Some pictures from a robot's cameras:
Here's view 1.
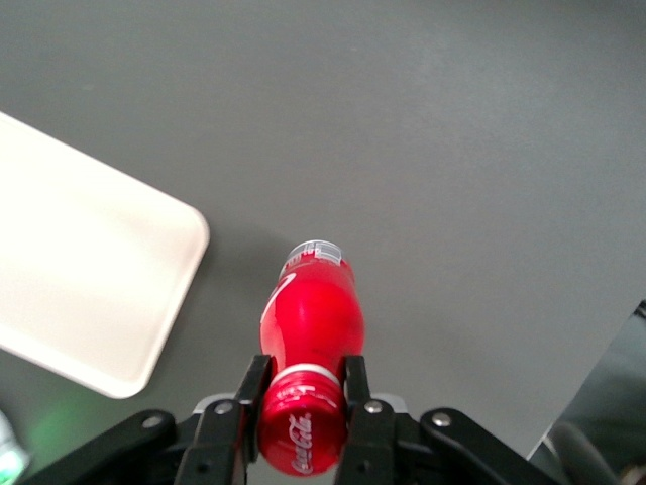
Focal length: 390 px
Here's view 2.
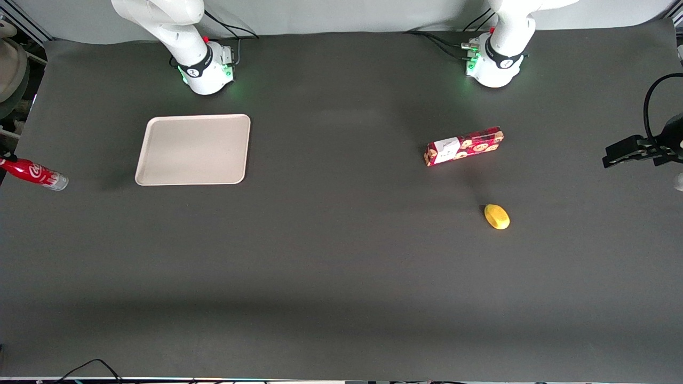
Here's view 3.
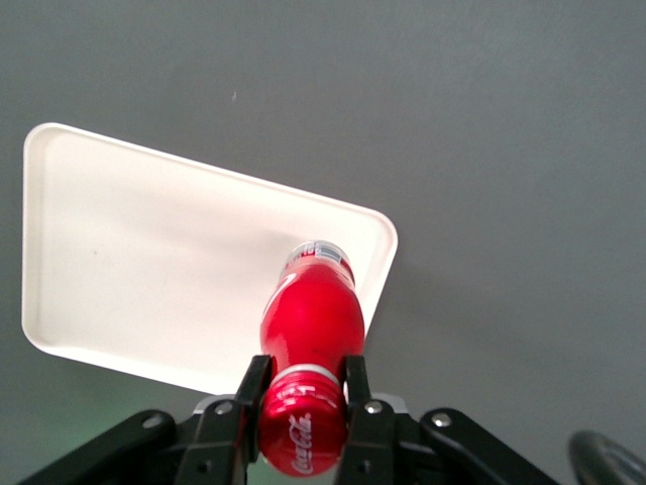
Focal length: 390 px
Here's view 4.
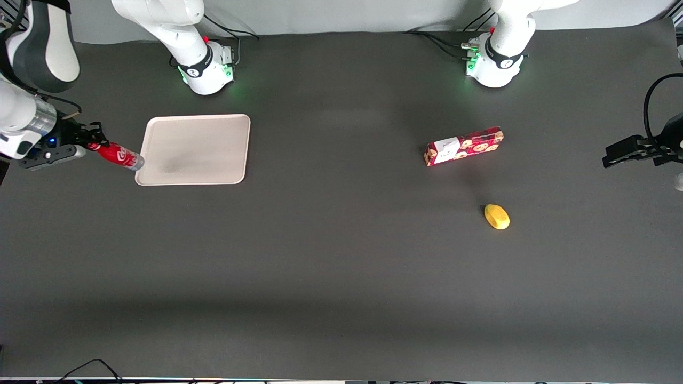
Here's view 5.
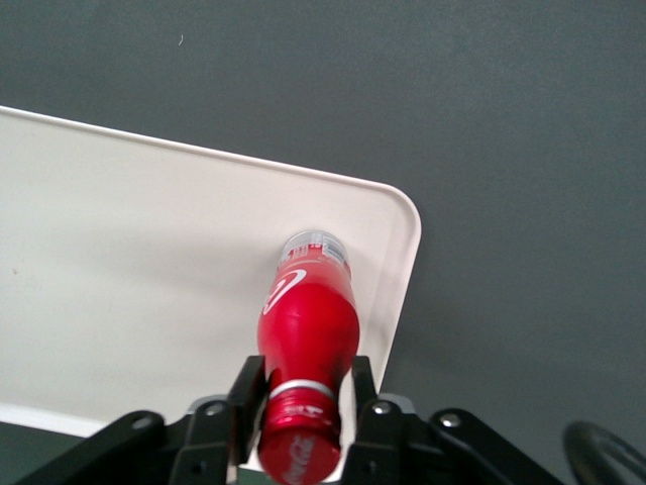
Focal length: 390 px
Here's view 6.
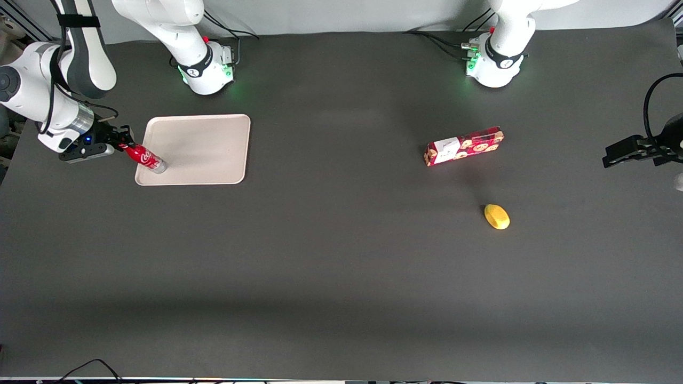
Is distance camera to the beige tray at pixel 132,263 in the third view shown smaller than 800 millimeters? Yes.
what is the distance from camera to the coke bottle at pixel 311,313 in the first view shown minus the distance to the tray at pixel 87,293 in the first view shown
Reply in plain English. Roughly -297 millimeters.
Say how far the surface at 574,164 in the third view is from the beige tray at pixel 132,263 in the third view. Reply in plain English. About 460 millimeters.
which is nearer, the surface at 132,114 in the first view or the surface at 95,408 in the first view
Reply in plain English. Pretty sure it's the surface at 132,114 in the first view.
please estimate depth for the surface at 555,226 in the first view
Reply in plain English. Maybe 427 millimeters.
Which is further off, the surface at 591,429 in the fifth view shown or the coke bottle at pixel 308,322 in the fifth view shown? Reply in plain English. It's the surface at 591,429 in the fifth view shown.
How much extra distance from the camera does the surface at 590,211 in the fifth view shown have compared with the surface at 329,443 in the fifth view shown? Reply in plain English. 173 millimeters, approximately.
